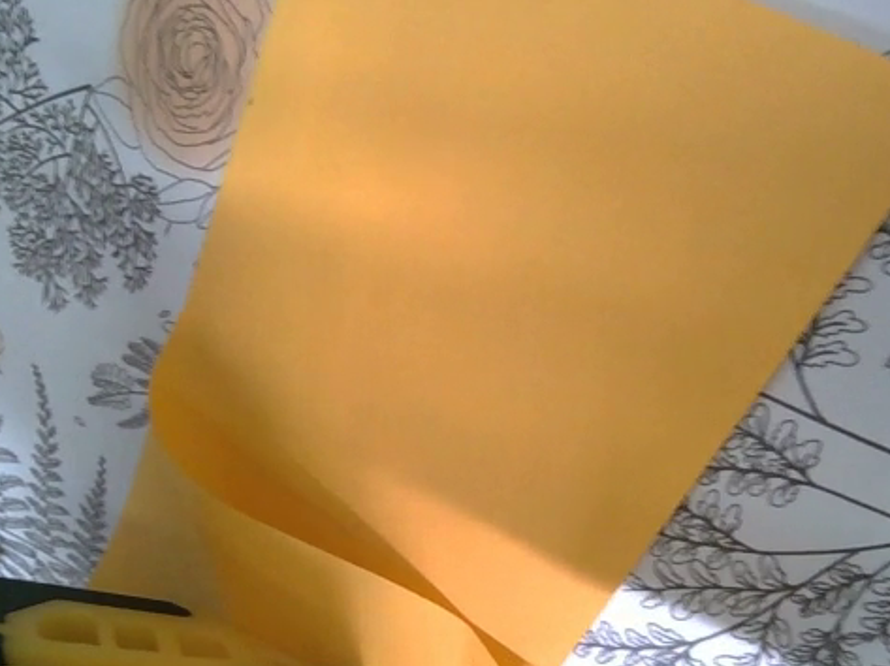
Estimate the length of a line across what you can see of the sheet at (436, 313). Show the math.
Real span ≈ 9.5 cm
Edge pixels: (228, 163), (686, 493)
Apparent span = sqrt((686 - 228)^2 + (493 - 163)^2) = 565 px
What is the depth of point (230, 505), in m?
0.144
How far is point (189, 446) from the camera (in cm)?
14.9
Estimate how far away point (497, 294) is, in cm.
11.1
